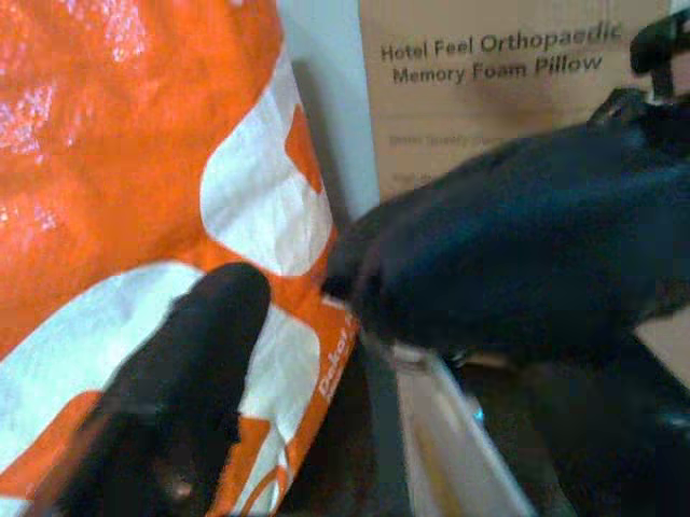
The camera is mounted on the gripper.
Estimate depth: the orange-and-white woven plastic bag at x=129, y=163. Use cm. Leave out the unit. Answer: 19.4
Estimate depth: point x=122, y=101. Use cm. Leave out the unit. Answer: 18.8
Estimate depth: point x=173, y=196. Use cm. Leave out the unit. Answer: 21.3
Estimate depth: point x=120, y=266. Use cm. Leave out the unit. Answer: 19.8
